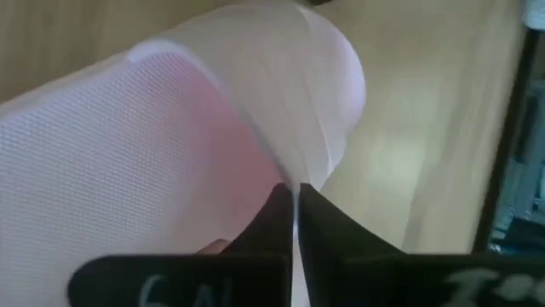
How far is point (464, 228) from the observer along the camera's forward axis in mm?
461

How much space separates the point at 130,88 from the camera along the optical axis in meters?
0.122

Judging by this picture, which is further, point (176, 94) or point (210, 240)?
point (210, 240)

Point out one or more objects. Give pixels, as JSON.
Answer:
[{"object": "wide pink strap", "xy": [255, 102]}]

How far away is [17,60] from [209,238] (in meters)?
0.113

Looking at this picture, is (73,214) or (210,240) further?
(210,240)

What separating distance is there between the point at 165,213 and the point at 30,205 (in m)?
0.053

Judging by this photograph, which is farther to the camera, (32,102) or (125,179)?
(125,179)

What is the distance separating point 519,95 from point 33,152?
0.668 m

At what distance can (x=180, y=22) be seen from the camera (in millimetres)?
137

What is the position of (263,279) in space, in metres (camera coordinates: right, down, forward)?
(-0.001, 0.016, 0.035)

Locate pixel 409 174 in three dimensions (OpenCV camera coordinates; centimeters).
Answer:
(15.1, 2.5, 30.7)

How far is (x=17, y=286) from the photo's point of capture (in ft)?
0.357

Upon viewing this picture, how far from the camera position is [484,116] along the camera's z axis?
431mm

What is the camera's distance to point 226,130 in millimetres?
143

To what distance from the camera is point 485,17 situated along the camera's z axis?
0.372 m

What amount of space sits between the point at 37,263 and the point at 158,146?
0.067 metres

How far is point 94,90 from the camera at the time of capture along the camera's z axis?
115mm
